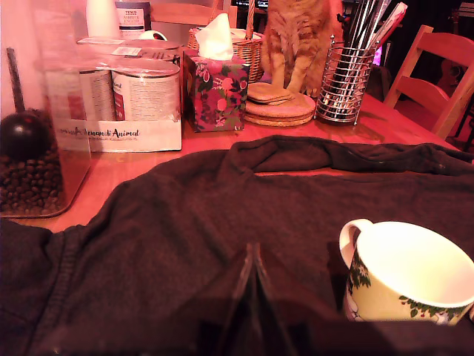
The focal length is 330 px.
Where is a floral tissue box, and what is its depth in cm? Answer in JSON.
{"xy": [215, 84], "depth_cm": 57.4}
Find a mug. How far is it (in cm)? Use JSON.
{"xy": [410, 274], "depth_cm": 27.7}
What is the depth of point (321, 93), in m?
0.687
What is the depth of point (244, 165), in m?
0.470
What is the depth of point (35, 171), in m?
0.339
